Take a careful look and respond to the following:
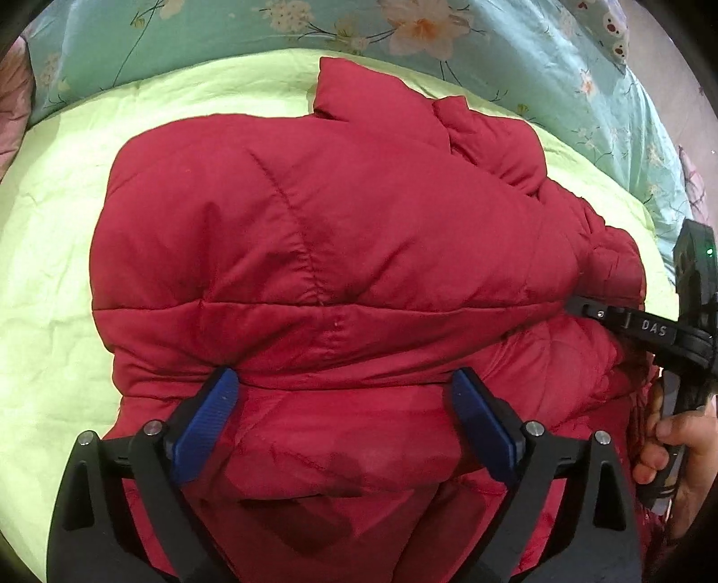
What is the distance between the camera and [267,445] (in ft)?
0.30

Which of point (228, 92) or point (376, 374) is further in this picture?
point (228, 92)

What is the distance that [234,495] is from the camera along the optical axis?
0.262ft

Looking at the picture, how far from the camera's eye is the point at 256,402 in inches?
4.18

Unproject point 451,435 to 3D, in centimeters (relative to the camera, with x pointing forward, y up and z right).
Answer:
(9.6, -5.8, 4.3)

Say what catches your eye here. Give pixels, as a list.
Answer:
- lime-green sheet (54, 269)
- red padded jacket (336, 225)
- turquoise floral quilt (223, 28)

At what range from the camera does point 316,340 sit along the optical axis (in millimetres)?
96

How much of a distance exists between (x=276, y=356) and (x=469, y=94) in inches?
15.00

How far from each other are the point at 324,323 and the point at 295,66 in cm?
29.1

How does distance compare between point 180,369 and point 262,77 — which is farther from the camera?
point 262,77

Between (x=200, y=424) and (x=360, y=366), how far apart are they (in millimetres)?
64

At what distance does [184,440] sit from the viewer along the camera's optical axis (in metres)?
0.06

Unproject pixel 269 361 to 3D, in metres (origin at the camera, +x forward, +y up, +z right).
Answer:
(0.100, -0.026, -0.029)

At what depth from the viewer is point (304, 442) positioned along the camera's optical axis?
92mm

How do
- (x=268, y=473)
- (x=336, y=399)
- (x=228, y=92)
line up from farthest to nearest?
(x=228, y=92) > (x=336, y=399) > (x=268, y=473)

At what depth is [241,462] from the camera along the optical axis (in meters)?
0.09

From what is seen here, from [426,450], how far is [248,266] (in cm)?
9.3

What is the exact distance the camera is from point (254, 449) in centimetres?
9.2
